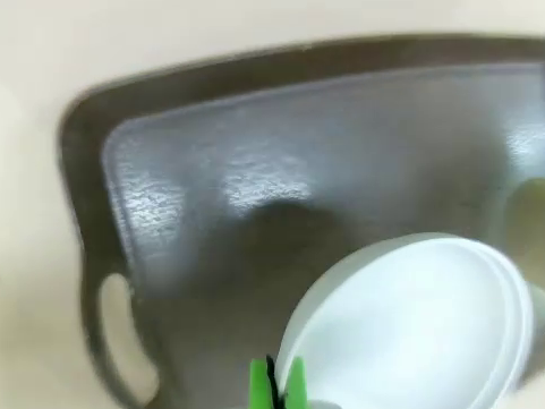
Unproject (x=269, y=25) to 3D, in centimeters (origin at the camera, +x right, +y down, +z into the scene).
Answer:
(-0.1, -10.9, 23.5)

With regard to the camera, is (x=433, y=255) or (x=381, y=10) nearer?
(x=433, y=255)

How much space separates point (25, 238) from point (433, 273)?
211mm

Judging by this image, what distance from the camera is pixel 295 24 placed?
240 millimetres

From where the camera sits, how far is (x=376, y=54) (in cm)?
26.1

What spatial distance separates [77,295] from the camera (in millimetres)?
217

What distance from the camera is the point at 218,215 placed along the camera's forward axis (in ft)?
0.779

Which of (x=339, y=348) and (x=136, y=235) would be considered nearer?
(x=339, y=348)

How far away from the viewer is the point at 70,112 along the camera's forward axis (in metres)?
0.203

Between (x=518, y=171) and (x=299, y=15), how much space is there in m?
0.226

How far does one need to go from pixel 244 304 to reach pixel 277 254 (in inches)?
1.47

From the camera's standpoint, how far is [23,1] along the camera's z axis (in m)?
0.184

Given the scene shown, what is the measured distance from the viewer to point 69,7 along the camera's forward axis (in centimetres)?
19.5

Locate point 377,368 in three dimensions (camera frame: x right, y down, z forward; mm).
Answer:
(47, 71, 167)

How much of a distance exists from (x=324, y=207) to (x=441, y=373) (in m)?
0.126

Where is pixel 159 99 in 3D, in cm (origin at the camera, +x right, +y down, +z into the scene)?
(-6.2, -5.9, 21.9)

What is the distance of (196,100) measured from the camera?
0.226 metres

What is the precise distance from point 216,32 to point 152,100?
2.18 inches

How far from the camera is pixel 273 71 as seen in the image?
0.239m

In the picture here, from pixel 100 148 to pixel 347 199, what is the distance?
0.155 metres

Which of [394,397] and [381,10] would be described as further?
[381,10]
